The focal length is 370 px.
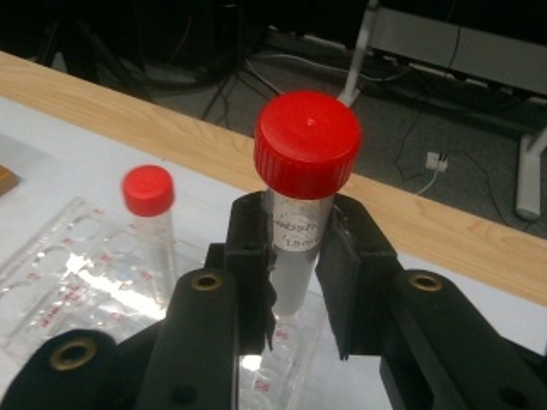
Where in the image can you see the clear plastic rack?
[67, 282]

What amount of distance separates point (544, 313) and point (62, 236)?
0.33 meters

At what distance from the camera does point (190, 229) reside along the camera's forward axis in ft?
0.97

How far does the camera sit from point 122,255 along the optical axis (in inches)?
7.55

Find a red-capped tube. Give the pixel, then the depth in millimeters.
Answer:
(306, 152), 58 millimeters

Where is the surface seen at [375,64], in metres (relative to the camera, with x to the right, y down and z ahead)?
(0.506, -0.705, 1.873)

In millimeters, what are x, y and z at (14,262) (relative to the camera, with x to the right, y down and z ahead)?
(-128, 28, 177)

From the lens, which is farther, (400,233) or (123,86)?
(123,86)

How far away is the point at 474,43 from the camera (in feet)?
4.42

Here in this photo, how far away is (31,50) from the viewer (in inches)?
52.15

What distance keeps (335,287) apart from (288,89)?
167.7 centimetres

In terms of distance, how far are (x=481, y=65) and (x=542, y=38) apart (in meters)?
0.37

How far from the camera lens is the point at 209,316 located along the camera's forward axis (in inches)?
2.35

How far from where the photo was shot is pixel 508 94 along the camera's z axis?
1.83 meters

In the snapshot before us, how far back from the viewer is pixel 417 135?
151.9cm

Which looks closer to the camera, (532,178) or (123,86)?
(532,178)

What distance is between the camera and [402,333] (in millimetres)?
69

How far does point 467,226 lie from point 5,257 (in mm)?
390

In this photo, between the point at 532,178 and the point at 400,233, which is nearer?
the point at 400,233
